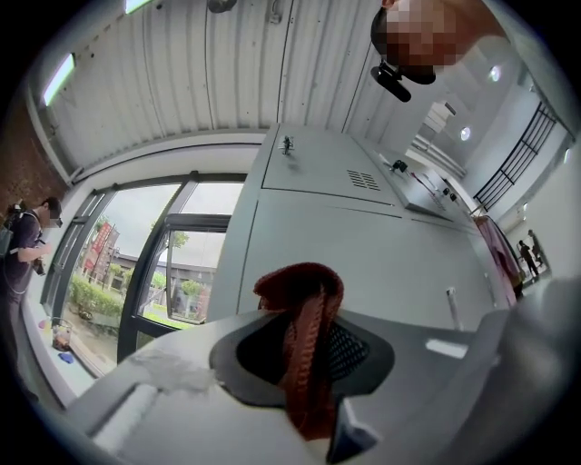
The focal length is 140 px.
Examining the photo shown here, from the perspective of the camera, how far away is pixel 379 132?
1.225 m

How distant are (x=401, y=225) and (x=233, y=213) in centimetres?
28.0

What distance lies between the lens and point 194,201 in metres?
1.200

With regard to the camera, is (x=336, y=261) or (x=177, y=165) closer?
(x=336, y=261)

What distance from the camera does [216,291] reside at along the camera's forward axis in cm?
12.0

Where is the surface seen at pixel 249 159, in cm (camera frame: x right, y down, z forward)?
(-46.3, -79.4, 127.5)

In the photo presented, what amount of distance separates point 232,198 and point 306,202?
1279 millimetres

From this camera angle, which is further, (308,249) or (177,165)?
(177,165)

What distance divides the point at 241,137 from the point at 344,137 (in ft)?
3.855

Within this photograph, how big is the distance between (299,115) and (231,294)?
1.661 meters

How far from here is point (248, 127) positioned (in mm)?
1222

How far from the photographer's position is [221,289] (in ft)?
0.402

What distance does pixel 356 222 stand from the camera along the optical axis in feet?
0.645

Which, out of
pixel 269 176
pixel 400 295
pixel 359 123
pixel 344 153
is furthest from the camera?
pixel 359 123

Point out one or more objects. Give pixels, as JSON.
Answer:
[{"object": "cloth", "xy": [304, 305]}]

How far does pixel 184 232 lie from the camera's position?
0.998 m

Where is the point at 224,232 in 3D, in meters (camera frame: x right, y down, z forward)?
(-0.556, -0.030, 1.031)

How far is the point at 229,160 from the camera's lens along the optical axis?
125.9 centimetres
